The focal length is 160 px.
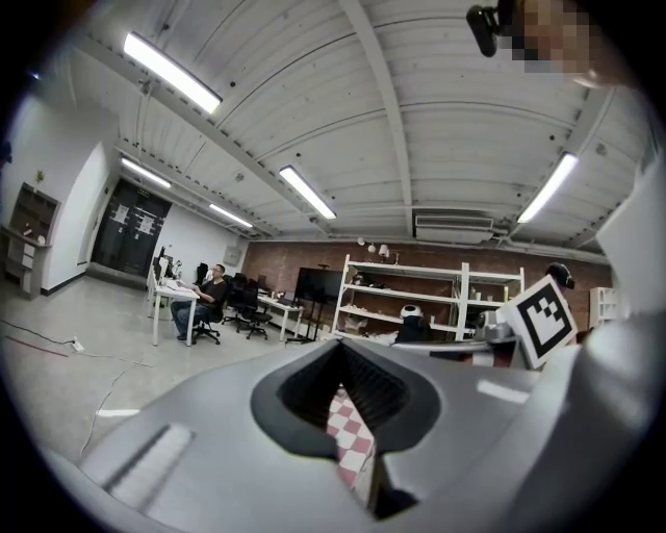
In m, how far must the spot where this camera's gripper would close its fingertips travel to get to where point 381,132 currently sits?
2.00

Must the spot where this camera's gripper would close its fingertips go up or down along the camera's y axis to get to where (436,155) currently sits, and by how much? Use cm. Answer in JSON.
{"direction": "up", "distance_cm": 133.8}

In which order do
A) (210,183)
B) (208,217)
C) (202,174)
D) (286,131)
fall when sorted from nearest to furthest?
1. (286,131)
2. (202,174)
3. (210,183)
4. (208,217)

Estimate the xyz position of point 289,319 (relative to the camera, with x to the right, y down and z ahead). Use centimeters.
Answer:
(-119.2, 139.6, 388.4)

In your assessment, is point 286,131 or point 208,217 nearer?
point 286,131

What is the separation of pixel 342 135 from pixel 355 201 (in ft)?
4.30

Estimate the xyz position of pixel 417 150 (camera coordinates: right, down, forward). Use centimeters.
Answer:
(94.1, -132.3, 144.4)

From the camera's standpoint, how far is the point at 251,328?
3.13 metres

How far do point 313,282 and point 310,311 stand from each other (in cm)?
71.2

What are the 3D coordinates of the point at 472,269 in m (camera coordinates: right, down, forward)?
(2.627, 0.069, 2.449)

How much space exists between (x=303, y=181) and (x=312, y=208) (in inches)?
56.48

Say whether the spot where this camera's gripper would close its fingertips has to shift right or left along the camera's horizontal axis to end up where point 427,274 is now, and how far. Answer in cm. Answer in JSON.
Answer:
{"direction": "right", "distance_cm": 157.7}

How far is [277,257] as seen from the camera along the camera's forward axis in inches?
187.78

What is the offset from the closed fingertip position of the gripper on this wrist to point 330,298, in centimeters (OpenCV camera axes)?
(-11.5, 61.8, 306.1)

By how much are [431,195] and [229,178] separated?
368.3 centimetres

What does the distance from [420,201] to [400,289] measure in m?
1.68

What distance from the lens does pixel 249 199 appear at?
329.2cm

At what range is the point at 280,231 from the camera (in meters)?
5.01

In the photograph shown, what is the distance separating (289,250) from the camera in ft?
15.12

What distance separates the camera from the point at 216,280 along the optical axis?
2285mm

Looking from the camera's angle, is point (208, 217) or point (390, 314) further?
point (208, 217)

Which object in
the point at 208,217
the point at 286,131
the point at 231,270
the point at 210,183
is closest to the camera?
the point at 286,131

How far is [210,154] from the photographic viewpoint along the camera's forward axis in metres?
1.90

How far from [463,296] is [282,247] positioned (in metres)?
4.70

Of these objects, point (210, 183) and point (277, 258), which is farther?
point (277, 258)

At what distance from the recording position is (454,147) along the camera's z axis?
4.032 ft

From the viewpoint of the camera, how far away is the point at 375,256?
11.137ft
